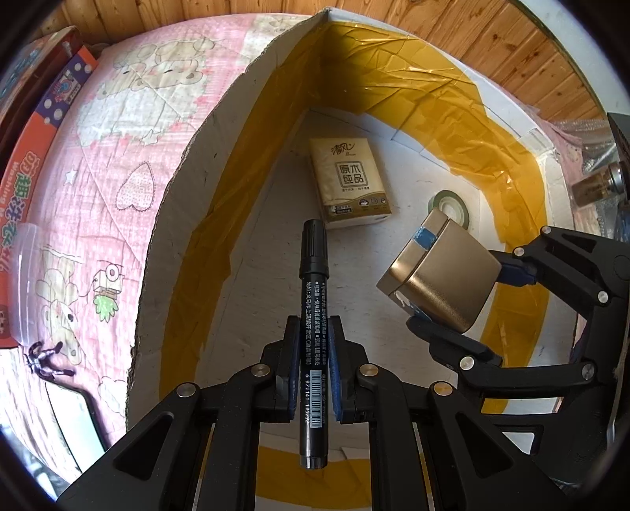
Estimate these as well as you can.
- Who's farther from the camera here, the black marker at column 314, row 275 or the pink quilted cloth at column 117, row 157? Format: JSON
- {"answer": "pink quilted cloth"}
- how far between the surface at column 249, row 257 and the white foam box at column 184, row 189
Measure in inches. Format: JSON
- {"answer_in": 4.3}
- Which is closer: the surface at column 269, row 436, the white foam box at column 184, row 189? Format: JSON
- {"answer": "white foam box at column 184, row 189"}
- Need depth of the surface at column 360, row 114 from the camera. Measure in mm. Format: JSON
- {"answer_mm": 196}
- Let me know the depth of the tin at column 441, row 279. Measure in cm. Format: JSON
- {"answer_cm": 10.2}
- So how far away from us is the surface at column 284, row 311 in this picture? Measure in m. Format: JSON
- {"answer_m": 0.179}
